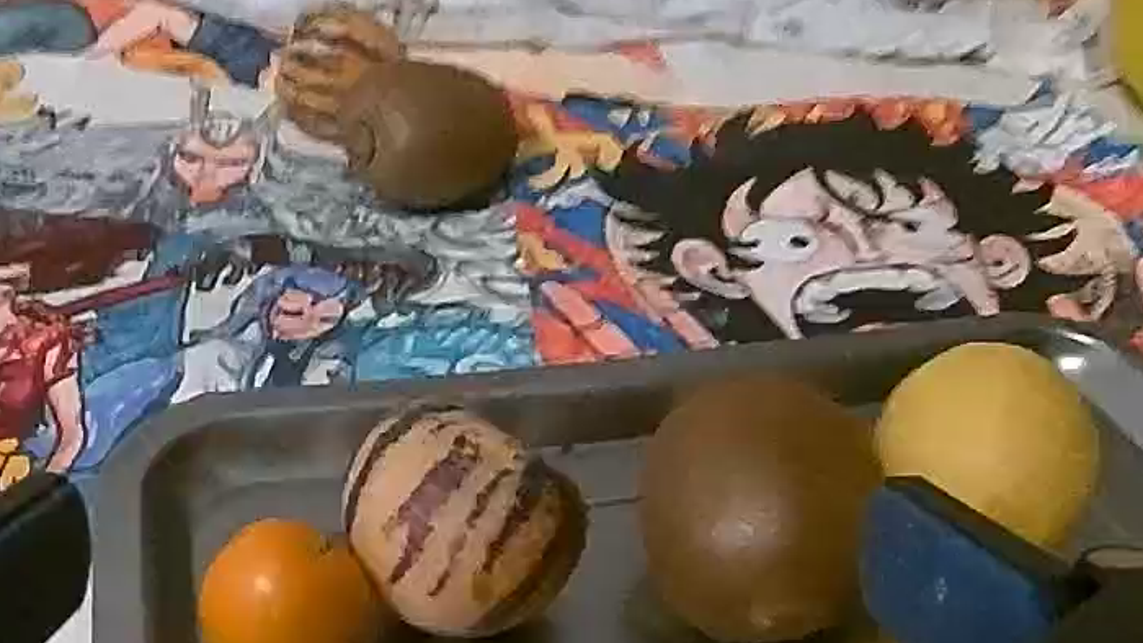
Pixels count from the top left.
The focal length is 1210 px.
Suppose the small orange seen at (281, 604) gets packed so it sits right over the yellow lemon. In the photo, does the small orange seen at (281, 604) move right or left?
right

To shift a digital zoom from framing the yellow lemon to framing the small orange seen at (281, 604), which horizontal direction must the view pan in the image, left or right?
left

